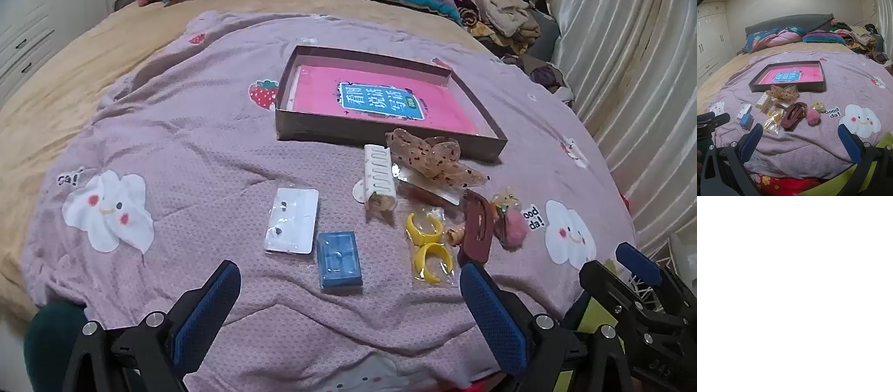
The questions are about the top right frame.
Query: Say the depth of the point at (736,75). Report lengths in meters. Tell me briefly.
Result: The point at (736,75) lies at roughly 0.527m from the camera.
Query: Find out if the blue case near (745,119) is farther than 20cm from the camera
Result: yes
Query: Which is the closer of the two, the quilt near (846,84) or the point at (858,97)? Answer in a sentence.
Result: Comparing the quilt near (846,84) with the point at (858,97), the nearer to the camera is the point at (858,97).
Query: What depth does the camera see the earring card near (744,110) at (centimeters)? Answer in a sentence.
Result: Along the camera's viewing axis, the earring card near (744,110) is 29.0cm out.
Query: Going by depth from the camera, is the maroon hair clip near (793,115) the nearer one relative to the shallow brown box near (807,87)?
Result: yes
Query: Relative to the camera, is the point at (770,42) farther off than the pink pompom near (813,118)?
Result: yes
